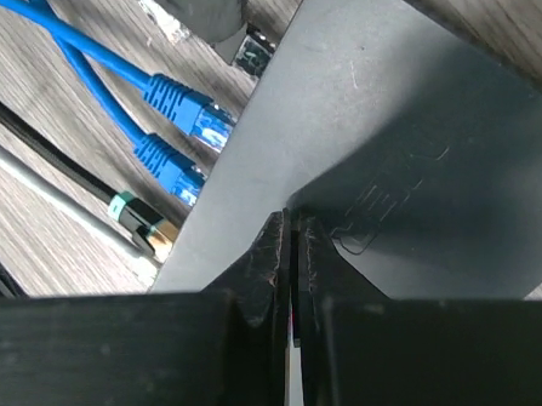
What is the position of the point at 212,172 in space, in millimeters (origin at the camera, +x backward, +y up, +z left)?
(-157, 10, 19)

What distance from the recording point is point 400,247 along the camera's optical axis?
0.458ft

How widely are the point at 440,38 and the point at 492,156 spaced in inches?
1.31

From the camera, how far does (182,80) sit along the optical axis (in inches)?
7.08

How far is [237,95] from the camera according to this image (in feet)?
0.566

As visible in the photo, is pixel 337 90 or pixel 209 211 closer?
pixel 337 90

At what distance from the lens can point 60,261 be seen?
10.12 inches

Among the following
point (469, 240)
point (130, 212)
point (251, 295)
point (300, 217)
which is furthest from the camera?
point (130, 212)

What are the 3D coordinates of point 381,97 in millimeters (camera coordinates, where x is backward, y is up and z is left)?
(-125, 28, -30)

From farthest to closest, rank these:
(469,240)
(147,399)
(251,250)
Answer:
(469,240) → (251,250) → (147,399)

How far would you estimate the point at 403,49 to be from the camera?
0.117 meters

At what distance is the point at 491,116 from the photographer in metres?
0.115

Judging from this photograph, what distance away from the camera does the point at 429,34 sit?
11.3 cm

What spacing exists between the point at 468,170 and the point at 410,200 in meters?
0.018

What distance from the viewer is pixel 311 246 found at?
0.111m

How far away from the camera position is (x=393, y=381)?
0.031 meters

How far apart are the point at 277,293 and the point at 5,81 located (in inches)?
7.67

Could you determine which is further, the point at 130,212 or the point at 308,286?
the point at 130,212

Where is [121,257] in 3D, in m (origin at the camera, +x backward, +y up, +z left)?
(-0.235, -0.026, 0.071)

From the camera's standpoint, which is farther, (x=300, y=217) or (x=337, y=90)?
(x=300, y=217)

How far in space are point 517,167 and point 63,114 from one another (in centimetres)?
18.4

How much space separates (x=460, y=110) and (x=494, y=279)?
50mm

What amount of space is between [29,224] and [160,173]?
4.52 inches
